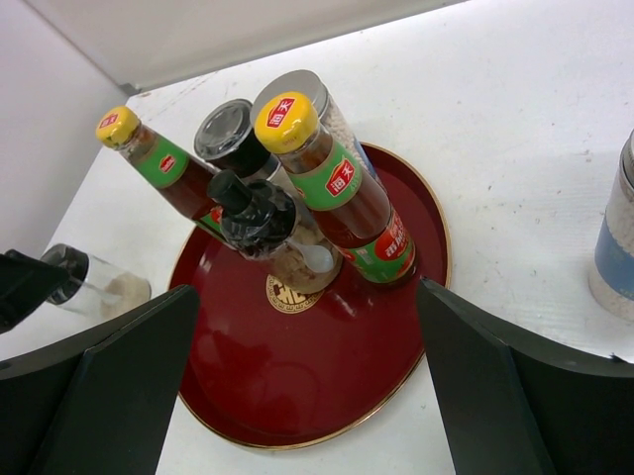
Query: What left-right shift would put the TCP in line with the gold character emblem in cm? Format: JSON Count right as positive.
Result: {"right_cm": -2.4}
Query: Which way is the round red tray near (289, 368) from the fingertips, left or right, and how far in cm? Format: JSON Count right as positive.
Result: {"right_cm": -2.0}
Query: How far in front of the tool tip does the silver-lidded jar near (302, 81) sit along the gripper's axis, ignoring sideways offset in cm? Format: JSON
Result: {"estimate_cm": 17.9}
